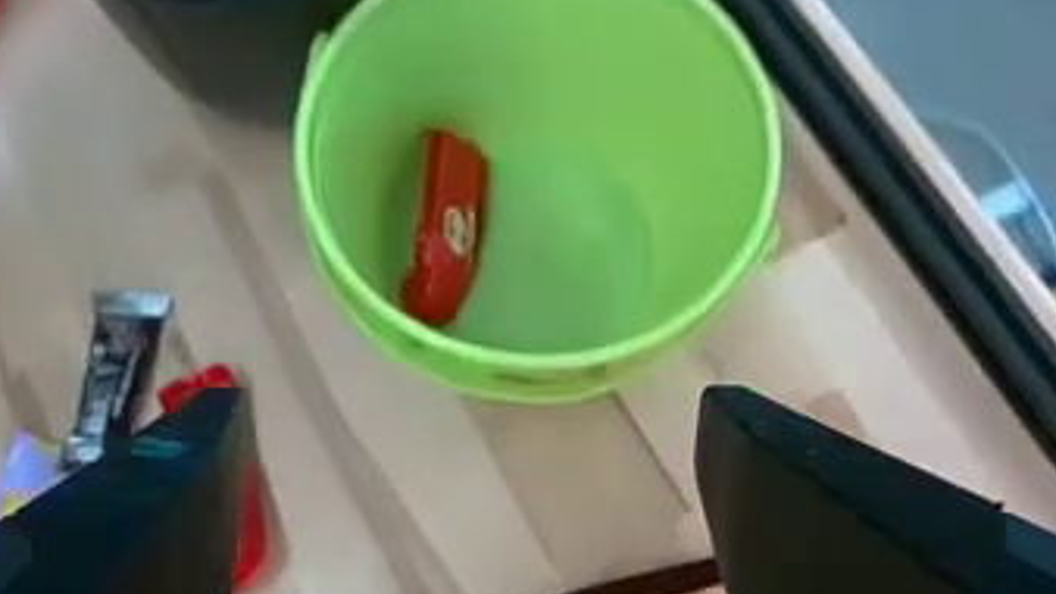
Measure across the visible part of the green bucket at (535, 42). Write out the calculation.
Physical size: about 15.0 cm
Edges: (335, 293), (733, 28)
Apparent size = sqrt((733 - 335)^2 + (293 - 28)^2) = 478 px
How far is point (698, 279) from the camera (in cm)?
33.4
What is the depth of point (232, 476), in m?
0.098
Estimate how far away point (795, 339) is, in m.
0.402
